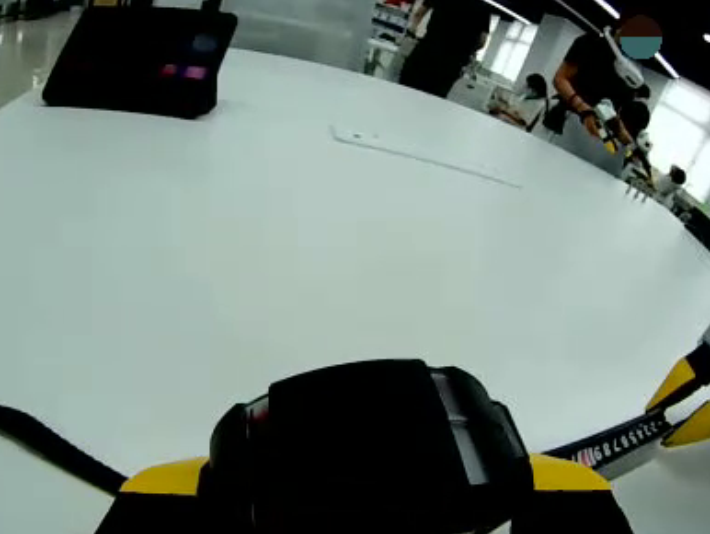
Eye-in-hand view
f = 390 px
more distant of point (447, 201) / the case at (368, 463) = point (447, 201)
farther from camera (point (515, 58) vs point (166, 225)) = point (515, 58)
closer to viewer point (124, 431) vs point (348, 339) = point (124, 431)
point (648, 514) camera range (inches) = 6
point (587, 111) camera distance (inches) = 47
